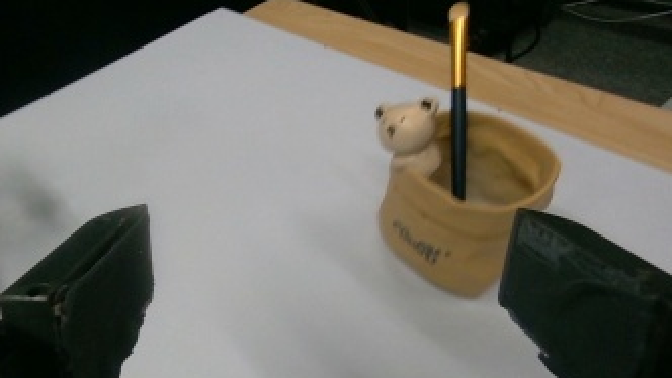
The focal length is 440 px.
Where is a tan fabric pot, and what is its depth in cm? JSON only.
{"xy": [446, 233], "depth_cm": 21.6}
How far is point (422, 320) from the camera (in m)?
0.24
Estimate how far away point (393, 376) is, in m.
0.23
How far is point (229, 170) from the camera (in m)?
0.36
